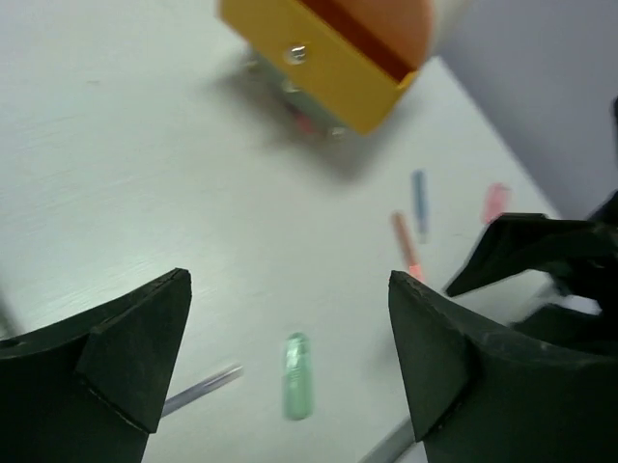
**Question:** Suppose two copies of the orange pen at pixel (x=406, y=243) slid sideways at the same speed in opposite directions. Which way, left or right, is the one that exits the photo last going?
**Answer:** Left

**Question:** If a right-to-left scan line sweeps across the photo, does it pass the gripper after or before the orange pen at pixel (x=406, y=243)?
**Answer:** After

